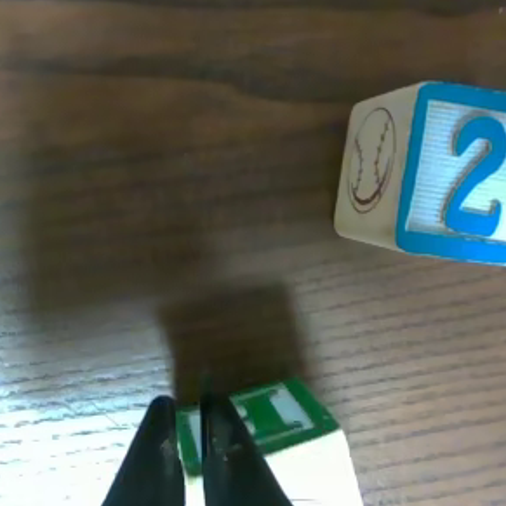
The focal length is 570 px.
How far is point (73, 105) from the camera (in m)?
0.120
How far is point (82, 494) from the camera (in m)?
0.128
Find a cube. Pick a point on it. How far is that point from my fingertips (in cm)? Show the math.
Where the fingertips would meet: pixel (176, 446), depth ≈ 9.5 cm
Cube: pixel (454, 146), depth ≈ 9.7 cm
Forward = object depth − fingertip depth = 9.7 − 9.5 = 0.2 cm
Right of the fingertips ≈ 4.8 cm
Down from the fingertips ≈ -5.1 cm
Straight-line distance = √(forward² + right² + down²) = √(0.2² + 4.8² + (-5.1)²) = 7.0 cm
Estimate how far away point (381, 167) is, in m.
0.105
